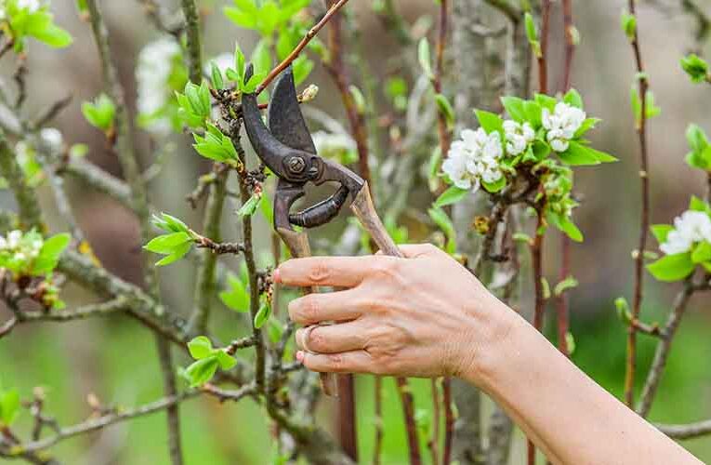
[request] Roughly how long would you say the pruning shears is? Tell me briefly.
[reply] Maybe 205mm.
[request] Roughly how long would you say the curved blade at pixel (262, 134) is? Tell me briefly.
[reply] Maybe 70mm.
